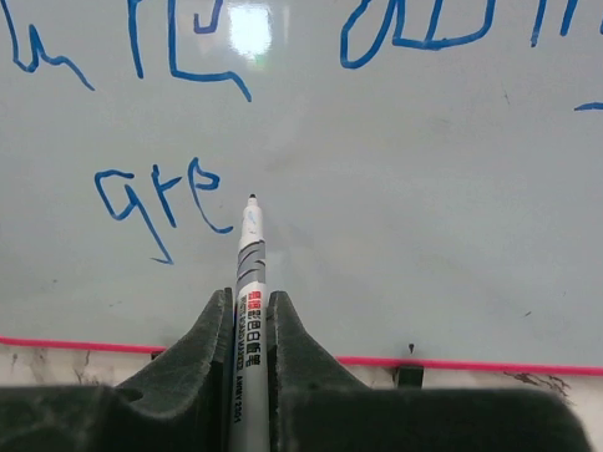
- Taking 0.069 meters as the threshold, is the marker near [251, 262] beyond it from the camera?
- yes
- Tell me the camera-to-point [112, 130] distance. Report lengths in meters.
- approximately 0.215 meters
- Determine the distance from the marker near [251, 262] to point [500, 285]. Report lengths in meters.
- approximately 0.135 meters
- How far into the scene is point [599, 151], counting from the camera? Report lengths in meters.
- approximately 0.195 meters
